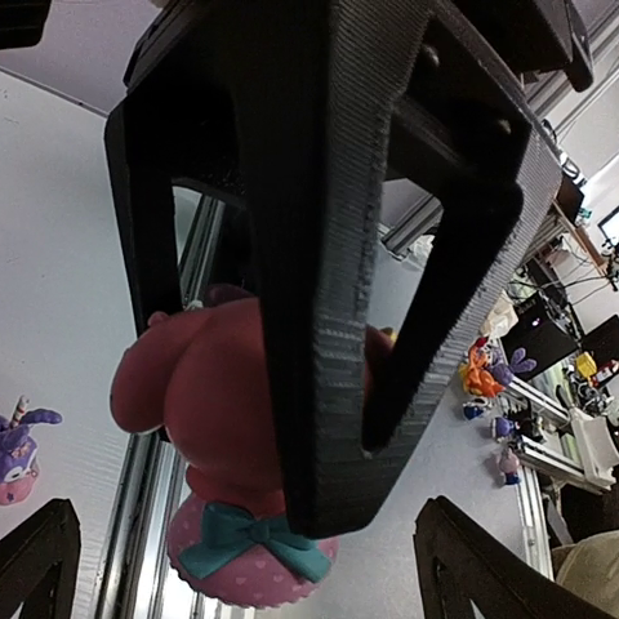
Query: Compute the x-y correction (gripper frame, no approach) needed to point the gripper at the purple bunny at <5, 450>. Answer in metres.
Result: 0.134 m left, 0.074 m down
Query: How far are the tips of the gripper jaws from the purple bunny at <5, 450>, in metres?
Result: 0.178 m
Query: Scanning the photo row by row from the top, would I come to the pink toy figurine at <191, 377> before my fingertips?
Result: yes
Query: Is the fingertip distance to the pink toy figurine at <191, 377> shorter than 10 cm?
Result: yes
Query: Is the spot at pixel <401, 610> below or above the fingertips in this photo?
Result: below
